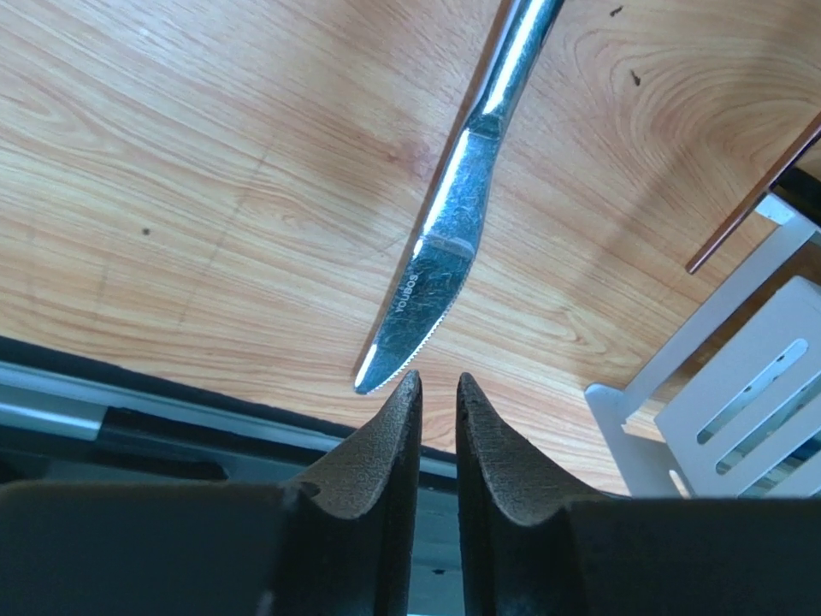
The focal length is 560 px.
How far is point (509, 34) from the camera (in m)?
0.14
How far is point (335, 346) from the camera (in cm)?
20.6
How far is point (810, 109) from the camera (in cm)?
17.5
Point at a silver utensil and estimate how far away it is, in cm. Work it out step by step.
Pixel: (446, 242)
Opposite edges: (435, 186), (485, 206)
Size in the image = √((485 − 435)² + (206 − 186)²) = 54 px
Actual size ≈ 1.7 cm
Depth = focal length × actual size ÷ size in the image = 560 × 1.7 ÷ 54 = 17.6 cm
